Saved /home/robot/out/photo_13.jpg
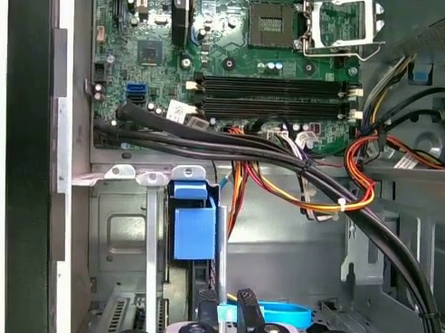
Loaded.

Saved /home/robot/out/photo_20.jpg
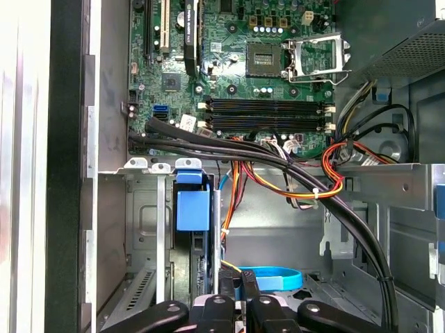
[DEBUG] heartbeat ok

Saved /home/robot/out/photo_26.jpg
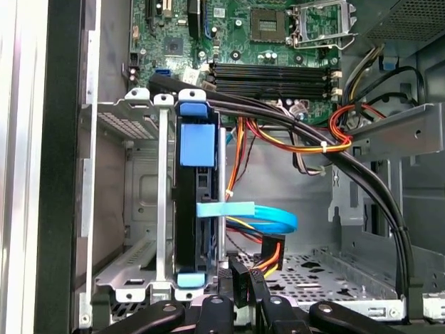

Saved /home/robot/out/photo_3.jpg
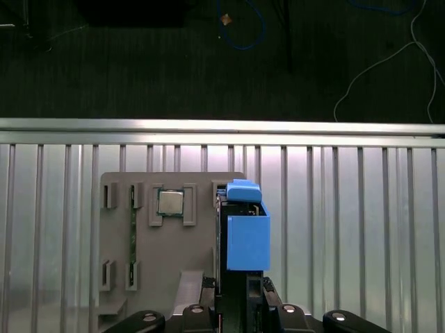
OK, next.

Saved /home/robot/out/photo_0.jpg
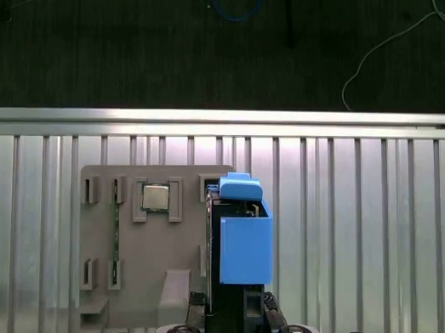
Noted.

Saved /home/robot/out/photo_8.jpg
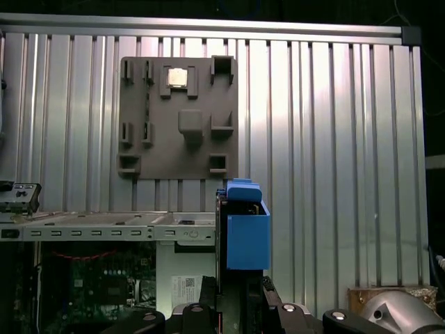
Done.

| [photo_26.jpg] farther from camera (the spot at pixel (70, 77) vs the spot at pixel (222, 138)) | The spot at pixel (222, 138). |
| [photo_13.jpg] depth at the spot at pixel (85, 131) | 29.2 cm. |
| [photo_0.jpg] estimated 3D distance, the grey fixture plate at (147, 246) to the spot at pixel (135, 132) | 15.6 cm. |
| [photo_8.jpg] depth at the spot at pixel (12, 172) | 46.6 cm. |
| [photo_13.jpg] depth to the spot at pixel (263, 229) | 35.2 cm. |
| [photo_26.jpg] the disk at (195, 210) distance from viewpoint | 17.9 cm. |
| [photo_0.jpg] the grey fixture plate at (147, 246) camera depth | 44.8 cm. |
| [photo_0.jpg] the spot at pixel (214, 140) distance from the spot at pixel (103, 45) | 100.5 cm. |
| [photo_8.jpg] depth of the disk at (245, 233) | 12.6 cm. |
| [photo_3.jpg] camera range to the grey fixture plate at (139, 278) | 38.1 cm. |
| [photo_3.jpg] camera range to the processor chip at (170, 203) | 37.9 cm. |
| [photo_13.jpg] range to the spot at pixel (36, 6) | 15.3 cm. |
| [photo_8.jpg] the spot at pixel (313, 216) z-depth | 48.8 cm. |
